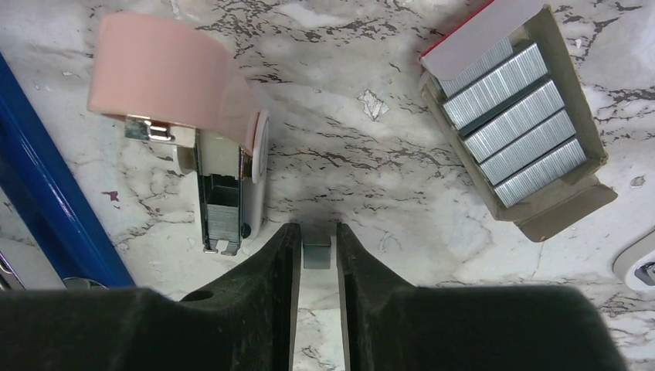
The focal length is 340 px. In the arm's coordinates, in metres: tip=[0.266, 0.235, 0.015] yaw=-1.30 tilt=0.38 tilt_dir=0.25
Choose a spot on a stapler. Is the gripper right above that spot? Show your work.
Stapler: at (169, 85)
Going straight down, the gripper lands at: (317, 226)
Gap right in the image ~ -0.019 m
Gap up in the image ~ 0.077 m
Image right, in the arm's axes = (cos(yaw), sin(yaw)) = (cos(-1.30), sin(-1.30)) = (0.267, -0.964)
Image up, in the arm's axes = (-sin(yaw), cos(yaw)) = (0.964, 0.267)
Move = gap right * image right + gap up * image up = -0.019 * (0.267, -0.964) + 0.077 * (0.964, 0.267) = (0.069, 0.039) m
Goal = tip + move = (0.266, 0.235) + (0.069, 0.039) = (0.335, 0.274) m
Distance to move = sqrt(0.069**2 + 0.039**2) = 0.079 m
Lined up (within 0.02 m)? 0.079 >= 0.02, so no
